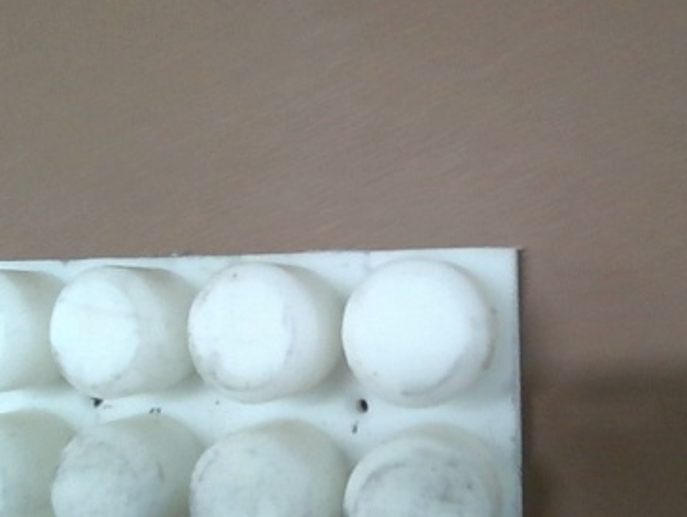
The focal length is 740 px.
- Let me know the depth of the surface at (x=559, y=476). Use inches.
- ~6 inches
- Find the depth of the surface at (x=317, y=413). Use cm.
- ~15 centimetres
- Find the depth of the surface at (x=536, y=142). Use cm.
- ~15 centimetres
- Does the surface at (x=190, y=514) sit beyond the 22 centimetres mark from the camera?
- nope
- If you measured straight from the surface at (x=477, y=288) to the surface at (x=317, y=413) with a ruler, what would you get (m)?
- ~0.04 metres
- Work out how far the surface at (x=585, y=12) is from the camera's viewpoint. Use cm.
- ~14 centimetres
